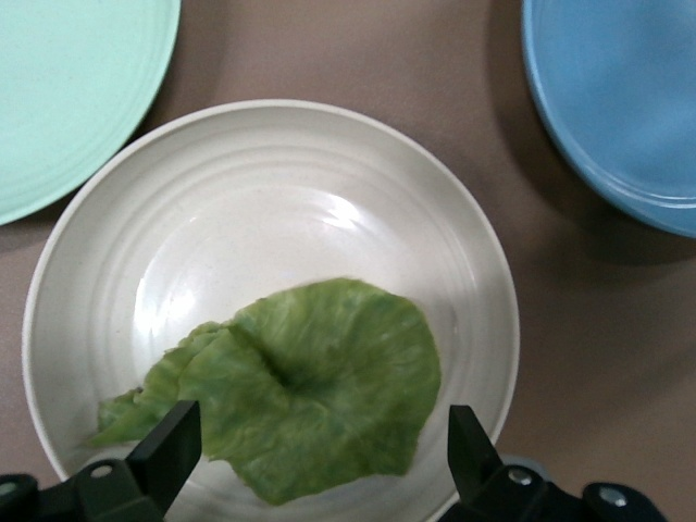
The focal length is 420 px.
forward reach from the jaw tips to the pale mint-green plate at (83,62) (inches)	0.9
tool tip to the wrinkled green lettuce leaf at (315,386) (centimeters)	1.9
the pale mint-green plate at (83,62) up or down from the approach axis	up
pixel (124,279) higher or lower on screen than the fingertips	higher
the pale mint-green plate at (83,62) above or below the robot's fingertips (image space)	above
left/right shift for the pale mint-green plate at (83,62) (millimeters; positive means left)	102
